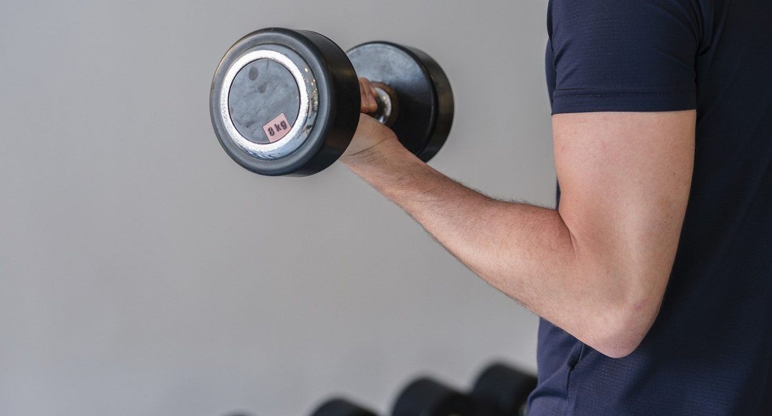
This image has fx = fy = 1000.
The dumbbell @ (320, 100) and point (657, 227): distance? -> 30.2cm
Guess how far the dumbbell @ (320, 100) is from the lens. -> 85.8cm
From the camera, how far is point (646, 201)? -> 73.8cm
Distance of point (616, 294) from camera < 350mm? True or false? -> false
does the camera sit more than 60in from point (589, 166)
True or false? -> false
